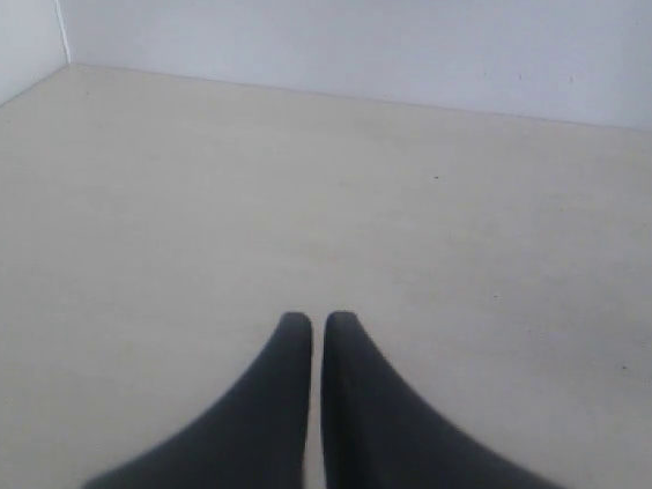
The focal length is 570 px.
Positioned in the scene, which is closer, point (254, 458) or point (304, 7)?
point (254, 458)

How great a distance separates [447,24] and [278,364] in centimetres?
59.2

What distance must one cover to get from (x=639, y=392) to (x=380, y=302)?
0.160 m

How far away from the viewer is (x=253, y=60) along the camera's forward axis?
0.670m

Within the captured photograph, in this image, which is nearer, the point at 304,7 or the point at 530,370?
the point at 530,370

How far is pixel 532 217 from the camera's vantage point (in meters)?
0.482

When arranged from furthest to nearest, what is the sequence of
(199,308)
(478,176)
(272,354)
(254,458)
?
(478,176)
(199,308)
(272,354)
(254,458)

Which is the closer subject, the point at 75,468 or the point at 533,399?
the point at 75,468

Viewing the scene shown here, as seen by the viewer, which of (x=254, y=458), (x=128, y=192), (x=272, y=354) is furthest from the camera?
(x=128, y=192)

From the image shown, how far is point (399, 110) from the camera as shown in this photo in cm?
65.6

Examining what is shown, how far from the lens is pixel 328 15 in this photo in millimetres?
622

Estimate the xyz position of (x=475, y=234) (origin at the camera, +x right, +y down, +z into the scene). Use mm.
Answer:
(121, -9, 459)

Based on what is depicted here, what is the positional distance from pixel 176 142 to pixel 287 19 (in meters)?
0.197

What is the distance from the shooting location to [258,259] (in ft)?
1.386

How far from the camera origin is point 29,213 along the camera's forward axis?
45.7 cm

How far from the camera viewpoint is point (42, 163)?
1.708ft

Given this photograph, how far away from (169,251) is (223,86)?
0.336 m

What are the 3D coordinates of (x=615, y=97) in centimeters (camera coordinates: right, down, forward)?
(31.7, -16.1, 62.4)

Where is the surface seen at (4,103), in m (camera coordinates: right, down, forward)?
(-0.348, -0.153, 0.616)

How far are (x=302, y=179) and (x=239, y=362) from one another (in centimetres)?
22.2

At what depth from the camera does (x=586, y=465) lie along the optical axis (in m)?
0.297

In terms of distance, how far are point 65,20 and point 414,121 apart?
0.435 meters

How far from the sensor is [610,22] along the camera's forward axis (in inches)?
22.74
